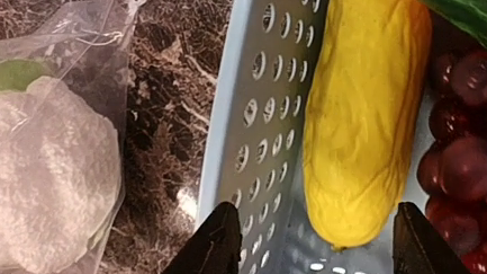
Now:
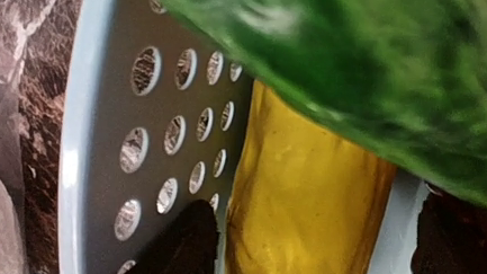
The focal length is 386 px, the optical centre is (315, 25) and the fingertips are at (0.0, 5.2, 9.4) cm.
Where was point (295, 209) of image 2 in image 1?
[356, 73]
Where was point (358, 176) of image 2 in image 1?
[397, 50]
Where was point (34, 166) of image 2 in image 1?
[137, 110]
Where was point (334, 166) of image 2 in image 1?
[381, 41]
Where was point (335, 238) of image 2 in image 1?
[384, 96]
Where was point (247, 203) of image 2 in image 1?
[324, 84]
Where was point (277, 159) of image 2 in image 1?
[345, 42]
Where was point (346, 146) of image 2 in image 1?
[389, 28]
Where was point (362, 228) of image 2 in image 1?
[403, 94]
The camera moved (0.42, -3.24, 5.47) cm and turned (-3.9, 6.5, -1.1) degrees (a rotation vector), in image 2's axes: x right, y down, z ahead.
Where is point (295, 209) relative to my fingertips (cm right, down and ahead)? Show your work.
Same point in image 1: (356, 73)
Lens distortion: too large to triangulate
Depth ≈ 7.8 cm
Right of the camera ≈ -0.5 cm
Down from the camera ≈ 4.0 cm
Offset = (right, down, depth) - fingertips = (-0.5, 4.0, 7.8) - (0.0, 5.2, 9.4) = (-0.5, -1.2, -1.6) cm
Between the fingers? maybe
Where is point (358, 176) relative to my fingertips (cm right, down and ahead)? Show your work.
Same point in image 1: (397, 50)
Lens distortion: small
Corrected for the turn = (397, 50) rotated by (3.9, -6.5, 1.1) degrees = (352, 25)
Disparity in y = 25 - 176 = -151 px
Pixels from centre = 25 - 25 = 0 px
Depth = (focal length * move down - pixels from centre * move ahead) / disparity = (386 * (-3.24) - 0 * 5.47) / (-151) = (-1250.64 - 0) / (-151) = -1250.64 / (-151) = 8.3 cm
Right of the camera ≈ 1.0 cm
Down from the camera ≈ 3.4 cm
Offset = (right, down, depth) - fingertips = (1.0, 3.4, 8.3) - (0.0, 5.2, 9.4) = (1.0, -1.8, -1.1) cm
Between the fingers? no
